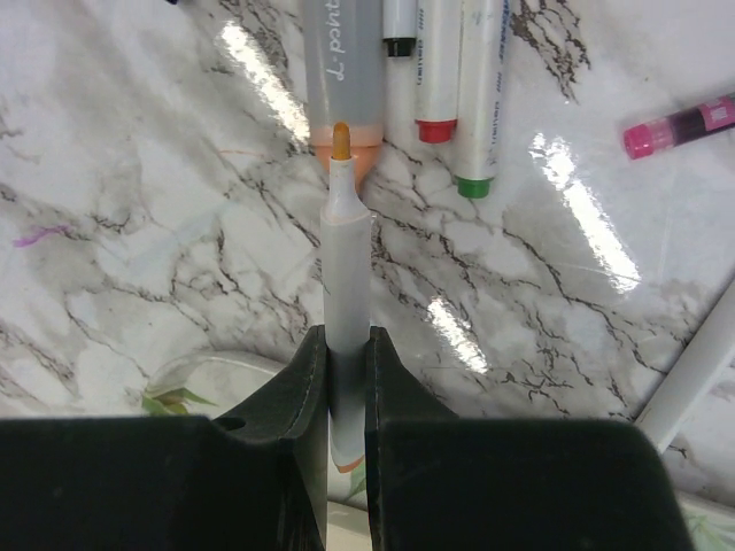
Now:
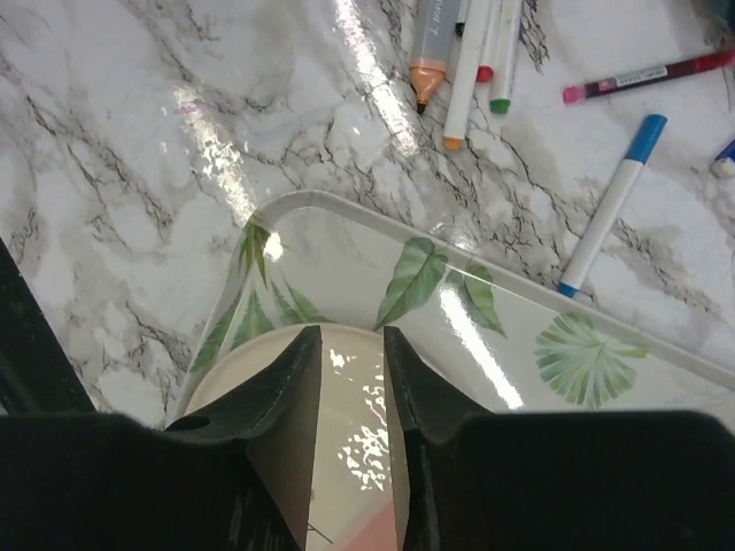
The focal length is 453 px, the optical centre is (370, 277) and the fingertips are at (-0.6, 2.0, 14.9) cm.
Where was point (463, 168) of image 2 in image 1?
[443, 284]
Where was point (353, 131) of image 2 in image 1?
[255, 246]
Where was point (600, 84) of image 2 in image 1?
[706, 114]
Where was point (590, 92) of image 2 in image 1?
[684, 133]
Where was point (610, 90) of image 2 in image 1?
[728, 124]
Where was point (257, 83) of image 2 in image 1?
[100, 191]
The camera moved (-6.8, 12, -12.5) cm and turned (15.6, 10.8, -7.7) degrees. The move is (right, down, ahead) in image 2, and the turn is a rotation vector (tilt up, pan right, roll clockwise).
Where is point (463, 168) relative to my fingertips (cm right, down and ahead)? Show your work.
Same point in image 1: (443, 284)
Lens distortion: small
Corrected for the turn = (443, 284) rotated by (-15.6, -10.8, 7.7) degrees = (348, 415)
Parallax in y = 415 − 168 = 247 px
Pixels from centre = 415 − 277 = 138 px
Depth = (focal length × move down − pixels from centre × move ahead) / parallax = (453 × 12 − 138 × (-12.5)) / 247 = (5436 − (-1725)) / 247 = 7161 / 247 = 29.0 cm
Right of the camera = (x − centre x) × depth / focal length = (463 − 370) × 29.0 / 453 = 6.0 cm
Down from the camera = (y − centre y) × depth / focal length = (168 − 277) × 29.0 / 453 = -7.0 cm
Offset = (right, down, depth) − fingertips = (6.0, -7.0, 29.0) − (-0.6, 2.0, 14.9) = (6.6, -9.0, 14.1) cm
Would the fingertips close on that exact spot? no
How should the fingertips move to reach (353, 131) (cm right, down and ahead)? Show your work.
Same point in image 1: (255, 246)
Lens distortion: small
Corrected for the turn = (255, 246) rotated by (-15.6, -10.8, 7.7) degrees = (153, 350)
Parallax in y = 350 − 131 = 219 px
Pixels from centre = 350 − 277 = 73 px
Depth = (focal length × move down − pixels from centre × move ahead) / parallax = (453 × 12 − 73 × (-12.5)) / 219 = (5436 − (-912.5)) / 219 = 6348.5 / 219 = 29.0 cm
Right of the camera = (x − centre x) × depth / focal length = (353 − 370) × 29.0 / 453 = -1.1 cm
Down from the camera = (y − centre y) × depth / focal length = (131 − 277) × 29.0 / 453 = -9.3 cm
Offset = (right, down, depth) − fingertips = (-1.1, -9.3, 29.0) − (-0.6, 2.0, 14.9) = (-0.5, -11.3, 14.1) cm
Would the fingertips close on that exact spot? no
